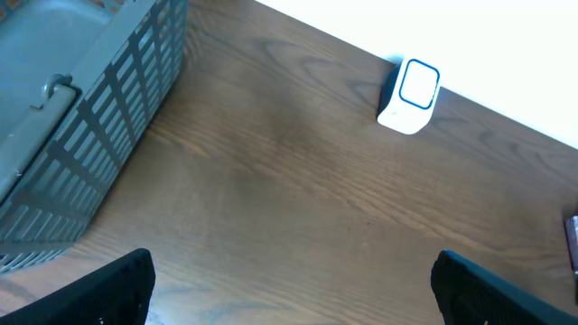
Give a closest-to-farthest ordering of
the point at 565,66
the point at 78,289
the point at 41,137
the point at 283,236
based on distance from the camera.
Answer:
the point at 78,289
the point at 41,137
the point at 283,236
the point at 565,66

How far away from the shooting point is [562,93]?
1.983 feet

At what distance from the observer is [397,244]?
51.6 cm

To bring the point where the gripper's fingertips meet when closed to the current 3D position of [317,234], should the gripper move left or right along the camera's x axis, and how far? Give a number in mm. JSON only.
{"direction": "right", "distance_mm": 44}

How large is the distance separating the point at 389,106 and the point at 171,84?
0.381 metres

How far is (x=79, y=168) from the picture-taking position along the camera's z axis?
263 millimetres

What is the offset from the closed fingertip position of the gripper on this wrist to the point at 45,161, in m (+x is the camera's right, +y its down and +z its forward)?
(-0.173, -0.035, 0.110)

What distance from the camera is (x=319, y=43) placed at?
611 mm

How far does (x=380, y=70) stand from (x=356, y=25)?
0.356ft

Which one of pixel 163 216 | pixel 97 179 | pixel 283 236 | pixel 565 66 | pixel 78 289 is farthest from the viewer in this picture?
pixel 565 66

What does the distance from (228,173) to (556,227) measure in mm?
709

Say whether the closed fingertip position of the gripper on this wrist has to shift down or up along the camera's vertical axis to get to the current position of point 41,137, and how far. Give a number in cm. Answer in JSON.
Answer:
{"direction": "up", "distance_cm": 5.0}

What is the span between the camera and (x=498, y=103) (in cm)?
67.4

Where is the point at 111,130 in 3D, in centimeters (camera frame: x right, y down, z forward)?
(-18.0, -3.2, 29.3)

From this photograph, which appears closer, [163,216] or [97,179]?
[97,179]

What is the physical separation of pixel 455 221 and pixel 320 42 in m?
0.449

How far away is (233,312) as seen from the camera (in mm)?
413

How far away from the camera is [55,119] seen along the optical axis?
19.7 cm

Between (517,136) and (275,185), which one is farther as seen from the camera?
(517,136)

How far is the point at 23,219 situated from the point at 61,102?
0.096 m

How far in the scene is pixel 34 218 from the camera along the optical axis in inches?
9.12

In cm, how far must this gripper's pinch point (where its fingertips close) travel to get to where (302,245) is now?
38.7

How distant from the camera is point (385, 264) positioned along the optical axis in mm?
498

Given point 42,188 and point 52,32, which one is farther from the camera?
point 52,32

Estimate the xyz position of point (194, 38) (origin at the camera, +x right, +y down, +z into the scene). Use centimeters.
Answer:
(-17.6, -22.7, 53.3)

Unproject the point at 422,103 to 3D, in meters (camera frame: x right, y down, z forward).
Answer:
(0.246, -0.111, 0.547)

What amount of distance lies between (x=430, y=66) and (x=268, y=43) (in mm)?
312
